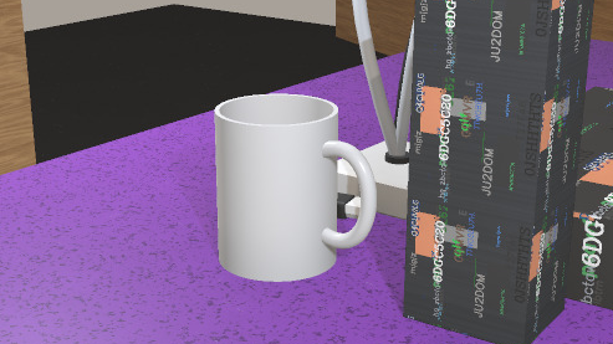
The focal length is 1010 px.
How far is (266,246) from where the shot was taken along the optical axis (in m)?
0.633

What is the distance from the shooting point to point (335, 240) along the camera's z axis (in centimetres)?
63.8

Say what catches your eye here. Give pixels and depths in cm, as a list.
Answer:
- mug [284,186]: 62.1 cm

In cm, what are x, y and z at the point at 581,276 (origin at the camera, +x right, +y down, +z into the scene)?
(16.5, 6.3, 60.9)

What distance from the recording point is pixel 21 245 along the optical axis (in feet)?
2.282

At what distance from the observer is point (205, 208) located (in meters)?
0.766

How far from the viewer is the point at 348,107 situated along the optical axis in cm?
104.5

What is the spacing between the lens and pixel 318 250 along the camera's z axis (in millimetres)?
645

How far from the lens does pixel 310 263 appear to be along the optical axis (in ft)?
2.112

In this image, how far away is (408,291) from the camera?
1.925 ft
